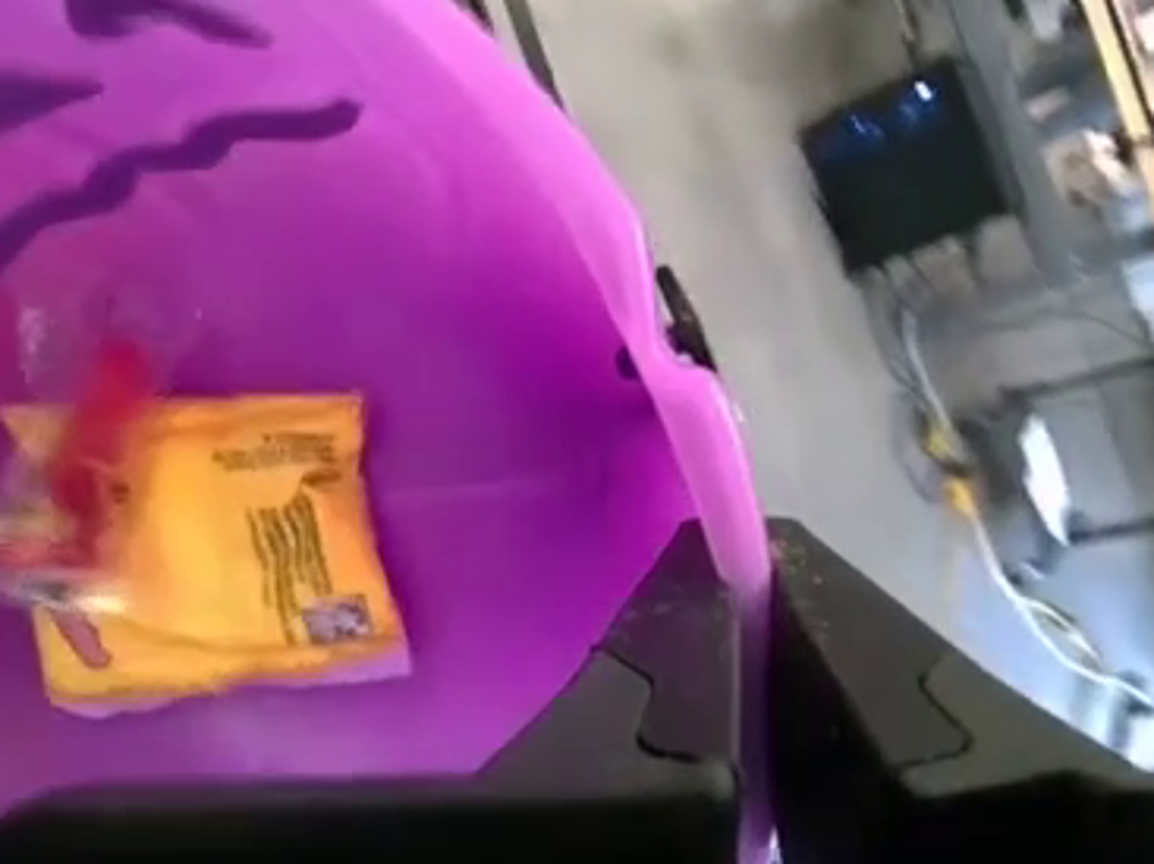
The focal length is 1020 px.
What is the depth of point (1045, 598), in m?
3.42
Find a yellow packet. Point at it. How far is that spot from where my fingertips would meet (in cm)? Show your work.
Where the fingertips would meet: pixel (747, 580), depth ≈ 10.9 cm
Yellow packet: pixel (246, 598), depth ≈ 15.2 cm
Ahead = object depth − fingertip depth = 15.2 − 10.9 = 4.3 cm
Right of the fingertips ≈ -7.0 cm
Down from the fingertips ≈ 1.0 cm
Straight-line distance = √(ahead² + right² + down²) = √(4.3² + (-7.0)² + 1.0²) = 8.3 cm
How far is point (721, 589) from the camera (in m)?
0.09
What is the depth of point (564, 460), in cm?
14.9
